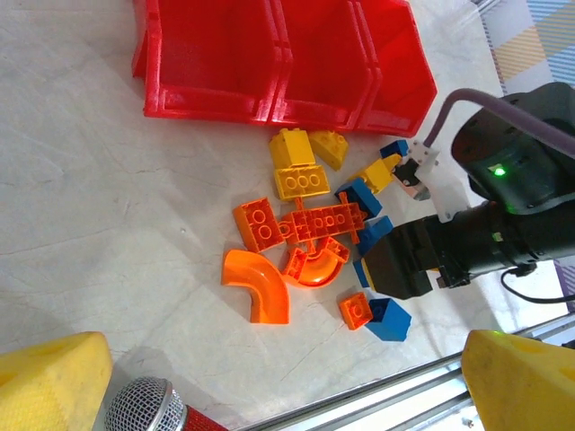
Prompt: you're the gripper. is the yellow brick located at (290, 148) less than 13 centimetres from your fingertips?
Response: No.

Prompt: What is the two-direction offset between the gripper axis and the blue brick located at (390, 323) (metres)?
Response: It's 0.117 metres to the right and 0.198 metres down.

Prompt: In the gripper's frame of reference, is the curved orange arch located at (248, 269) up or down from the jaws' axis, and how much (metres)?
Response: The gripper should go 0.116 metres down.

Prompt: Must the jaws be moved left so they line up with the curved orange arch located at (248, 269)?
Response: Yes.

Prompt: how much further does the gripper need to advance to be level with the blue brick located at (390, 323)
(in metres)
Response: Around 0.223 metres forward.

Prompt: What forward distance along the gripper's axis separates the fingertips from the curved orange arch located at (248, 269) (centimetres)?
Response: Roughly 20.5 centimetres.

